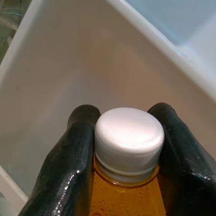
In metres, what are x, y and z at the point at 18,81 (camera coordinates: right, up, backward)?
(-0.083, 0.025, -0.165)

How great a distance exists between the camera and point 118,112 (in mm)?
78

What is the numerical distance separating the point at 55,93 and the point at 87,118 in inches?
6.08

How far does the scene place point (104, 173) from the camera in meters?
0.069

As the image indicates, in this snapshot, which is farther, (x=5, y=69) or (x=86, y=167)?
(x=5, y=69)

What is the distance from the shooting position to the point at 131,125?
0.233ft

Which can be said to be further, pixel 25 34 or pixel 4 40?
pixel 4 40

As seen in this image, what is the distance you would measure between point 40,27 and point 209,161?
0.451 feet

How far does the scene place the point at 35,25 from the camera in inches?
5.14

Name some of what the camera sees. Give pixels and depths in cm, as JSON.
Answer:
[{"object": "white cap", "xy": [129, 137], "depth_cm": 6.5}]

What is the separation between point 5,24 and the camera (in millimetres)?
316

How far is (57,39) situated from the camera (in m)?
0.153

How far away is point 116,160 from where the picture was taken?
0.064 metres

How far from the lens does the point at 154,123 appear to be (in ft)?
0.240

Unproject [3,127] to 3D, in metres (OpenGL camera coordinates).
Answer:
(-0.119, -0.022, -0.203)

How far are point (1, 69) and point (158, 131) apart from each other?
141 mm

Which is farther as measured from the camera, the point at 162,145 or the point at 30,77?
the point at 30,77
